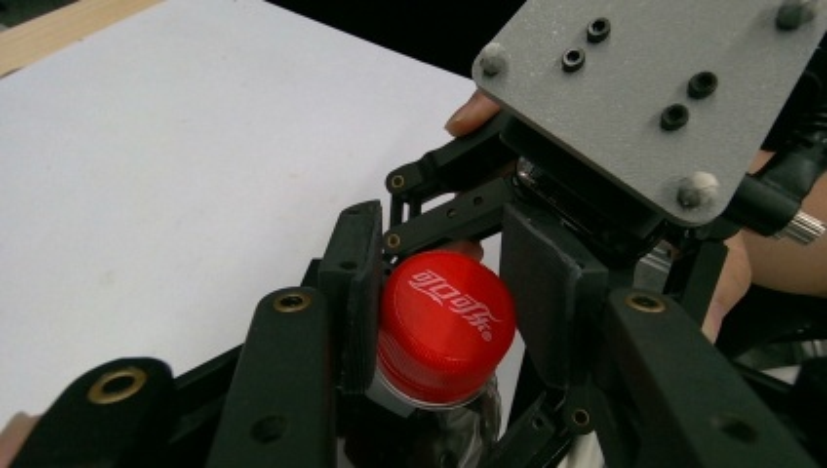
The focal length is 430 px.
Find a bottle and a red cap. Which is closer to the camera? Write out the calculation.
Bottle: pixel (424, 424), depth ≈ 12.2 cm
Red cap: pixel (445, 326), depth ≈ 8.2 cm
Comparison: 8.2 < 12.2
Closer to the camera: red cap
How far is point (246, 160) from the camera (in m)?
0.362
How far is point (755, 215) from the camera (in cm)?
8.7
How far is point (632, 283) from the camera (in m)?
0.126
